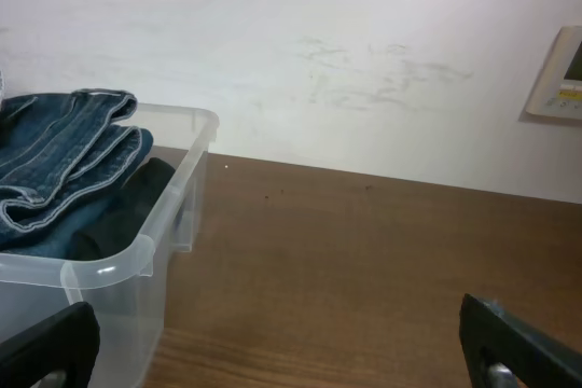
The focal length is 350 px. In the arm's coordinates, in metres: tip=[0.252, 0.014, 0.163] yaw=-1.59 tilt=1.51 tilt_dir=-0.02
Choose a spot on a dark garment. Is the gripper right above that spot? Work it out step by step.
Dark garment: at (102, 238)
Spot straight below the gripper: below the picture
Offset right in the picture ≈ -0.110 m
Offset up in the picture ≈ 0.135 m
Picture right, in the arm's axes = (cos(yaw), sin(yaw)) = (cos(-1.59), sin(-1.59)) = (-0.019, -1.000)
Picture up, in the arm's axes = (-sin(yaw), cos(yaw)) = (1.000, -0.019)
Move = offset right × picture right + offset up × picture up = -0.110 × (-0.019, -1.000) + 0.135 × (1.000, -0.019) = (0.137, 0.107) m
New position = tip + move = (0.252, 0.014) + (0.137, 0.107) = (0.389, 0.121) m
Distance to move = √(0.137² + 0.107²) = 0.174 m
Lined up (within 0.02 m)? 0.174 ≥ 0.02, so no
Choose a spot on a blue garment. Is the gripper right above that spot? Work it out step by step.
Blue garment: at (57, 157)
Spot straight below the gripper: below the picture
Offset right in the picture ≈ -0.167 m
Offset up in the picture ≈ 0.194 m
Picture right, in the arm's axes = (cos(yaw), sin(yaw)) = (cos(-1.59), sin(-1.59)) = (-0.019, -1.000)
Picture up, in the arm's axes = (-sin(yaw), cos(yaw)) = (1.000, -0.019)
Move = offset right × picture right + offset up × picture up = -0.167 × (-0.019, -1.000) + 0.194 × (1.000, -0.019) = (0.197, 0.163) m
New position = tip + move = (0.252, 0.014) + (0.197, 0.163) = (0.449, 0.177) m
Distance to move = √(0.197² + 0.163²) = 0.256 m
Lined up (within 0.02 m)? 0.256 ≥ 0.02, so no
